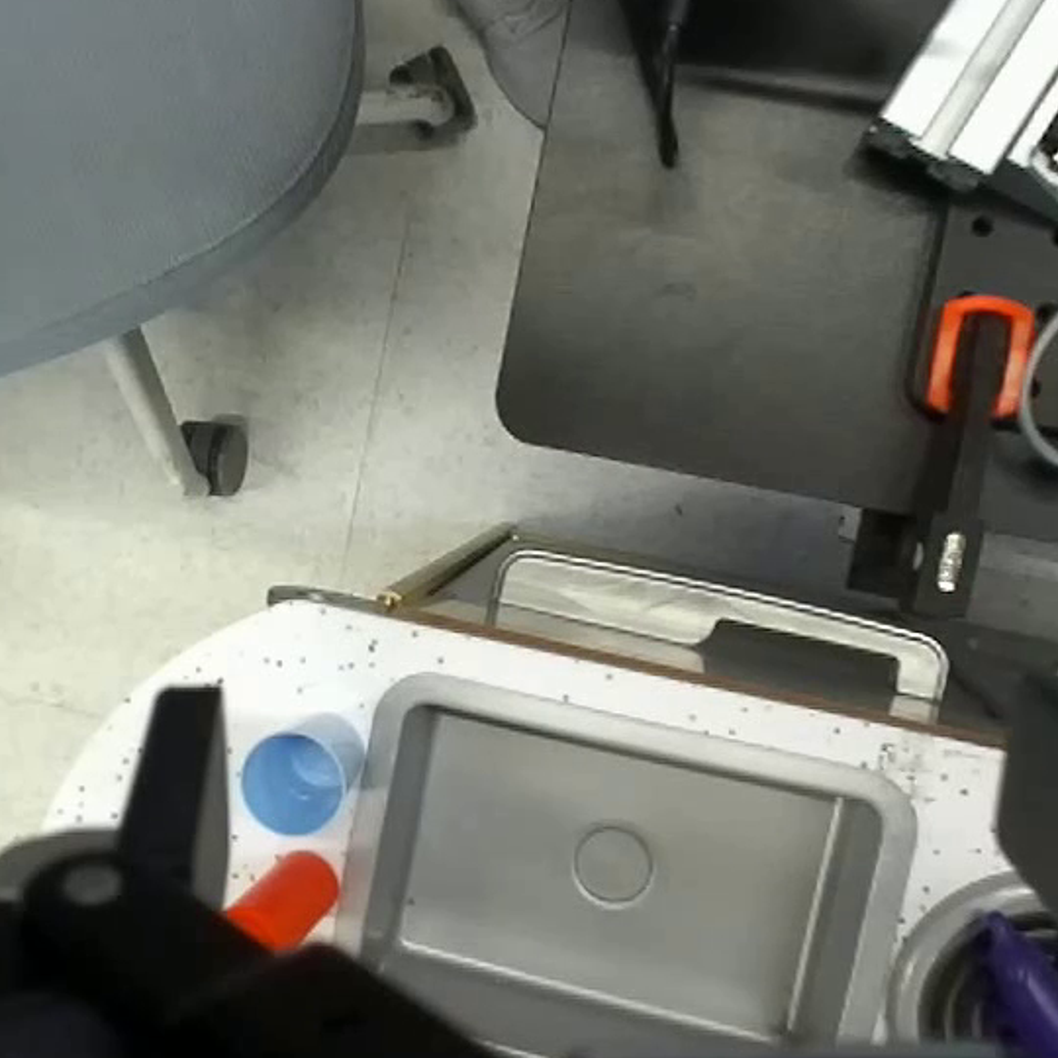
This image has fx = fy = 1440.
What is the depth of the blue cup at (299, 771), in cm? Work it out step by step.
Actual size ≈ 4.6 cm
Edges: (257, 744), (342, 800)
Apparent size = √((342 − 257)² + (800 − 744)²) = 102 px
Distance from the camera = focal length × actual size / apparent size = 1440 × 4.6 / 102 = 64.9 cm
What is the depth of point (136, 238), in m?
0.817
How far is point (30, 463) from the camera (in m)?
1.333
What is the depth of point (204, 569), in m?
1.301
